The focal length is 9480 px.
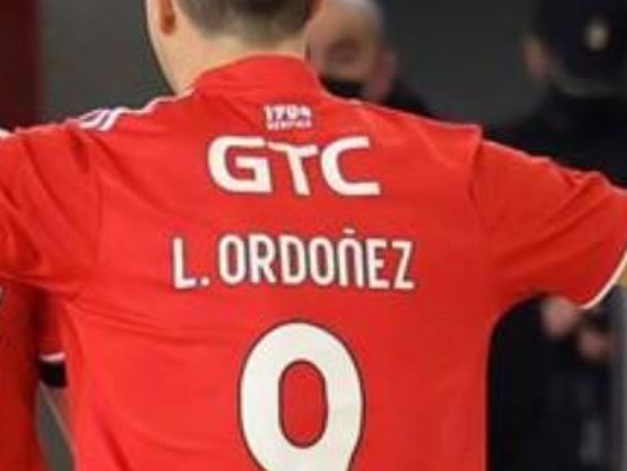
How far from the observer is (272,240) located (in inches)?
412

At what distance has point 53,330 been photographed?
1184 cm

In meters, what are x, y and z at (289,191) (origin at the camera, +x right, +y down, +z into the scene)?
(-0.03, -0.05, 10.51)

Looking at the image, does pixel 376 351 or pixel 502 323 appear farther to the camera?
pixel 502 323

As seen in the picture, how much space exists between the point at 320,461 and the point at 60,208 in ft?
1.39

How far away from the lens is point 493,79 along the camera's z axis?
30056 millimetres

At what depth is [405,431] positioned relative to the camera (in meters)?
10.5

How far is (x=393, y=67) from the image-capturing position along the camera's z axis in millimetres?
20630

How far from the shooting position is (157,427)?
10482 millimetres

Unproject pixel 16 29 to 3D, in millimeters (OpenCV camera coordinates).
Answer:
(-888, -614, 28312)

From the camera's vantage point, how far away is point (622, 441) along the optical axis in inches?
671

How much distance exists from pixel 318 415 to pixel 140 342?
0.76 feet

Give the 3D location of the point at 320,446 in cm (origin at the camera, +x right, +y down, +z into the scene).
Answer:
(1, 23, 1044)

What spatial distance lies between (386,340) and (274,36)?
1.41 ft

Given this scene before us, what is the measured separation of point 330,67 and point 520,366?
34.0 inches

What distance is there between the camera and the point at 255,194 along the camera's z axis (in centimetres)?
1050

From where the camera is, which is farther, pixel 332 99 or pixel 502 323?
pixel 502 323

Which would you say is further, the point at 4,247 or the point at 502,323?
the point at 502,323

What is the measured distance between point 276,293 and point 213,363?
4.1 inches

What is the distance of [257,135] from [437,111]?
1860 centimetres

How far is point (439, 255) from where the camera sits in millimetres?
10603
